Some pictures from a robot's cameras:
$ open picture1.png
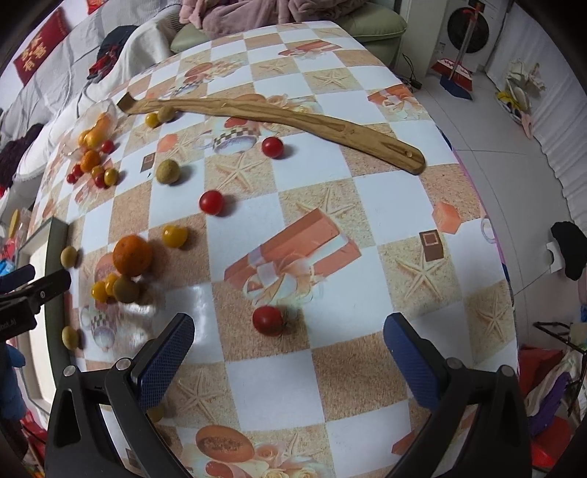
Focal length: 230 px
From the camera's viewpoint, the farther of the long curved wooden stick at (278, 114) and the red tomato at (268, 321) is the long curved wooden stick.
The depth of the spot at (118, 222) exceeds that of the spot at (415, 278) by 4 centimeters.
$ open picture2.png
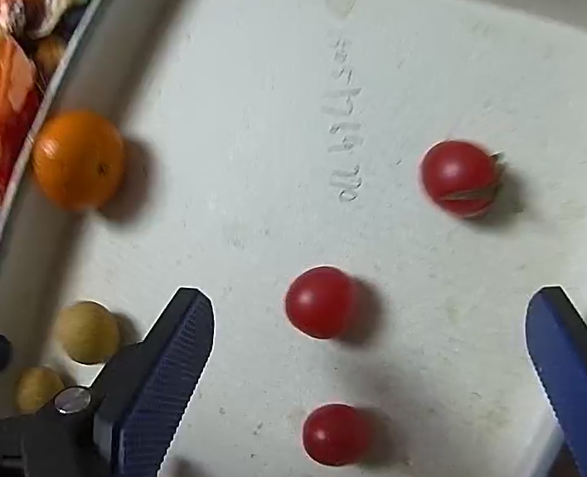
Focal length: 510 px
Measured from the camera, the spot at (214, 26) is 20 centimeters away.
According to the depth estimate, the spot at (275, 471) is 17 centimeters from the camera.
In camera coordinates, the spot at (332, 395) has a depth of 16 centimeters.
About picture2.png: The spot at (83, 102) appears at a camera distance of 20 centimeters.
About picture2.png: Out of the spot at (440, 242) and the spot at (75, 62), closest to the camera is the spot at (440, 242).
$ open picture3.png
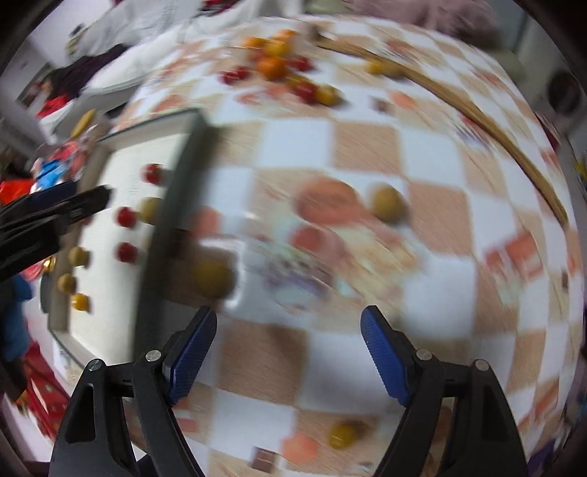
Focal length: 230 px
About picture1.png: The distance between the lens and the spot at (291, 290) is 16 centimeters.
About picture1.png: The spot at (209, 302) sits 17 centimeters from the camera.
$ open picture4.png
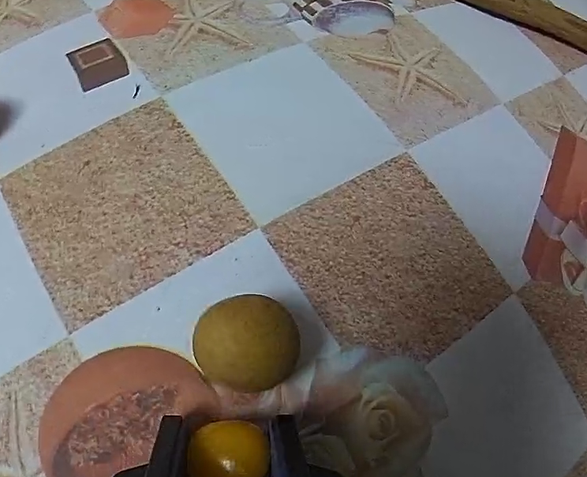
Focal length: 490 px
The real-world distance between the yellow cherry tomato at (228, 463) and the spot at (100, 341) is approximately 5 centimeters.
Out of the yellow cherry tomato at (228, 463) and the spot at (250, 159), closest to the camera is the yellow cherry tomato at (228, 463).
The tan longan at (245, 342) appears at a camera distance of 12 centimeters.
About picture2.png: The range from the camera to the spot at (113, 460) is 7 centimeters.
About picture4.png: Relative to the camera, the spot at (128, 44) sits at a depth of 18 centimeters.
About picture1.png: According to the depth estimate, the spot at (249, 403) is 14 centimeters from the camera.
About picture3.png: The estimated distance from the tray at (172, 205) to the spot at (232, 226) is 6 centimeters.
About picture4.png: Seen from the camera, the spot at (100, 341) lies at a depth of 13 centimeters.
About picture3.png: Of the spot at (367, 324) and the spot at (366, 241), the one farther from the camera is the spot at (366, 241).
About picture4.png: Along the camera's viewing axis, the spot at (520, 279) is 16 centimeters out.
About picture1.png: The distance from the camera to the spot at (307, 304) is 16 centimeters.
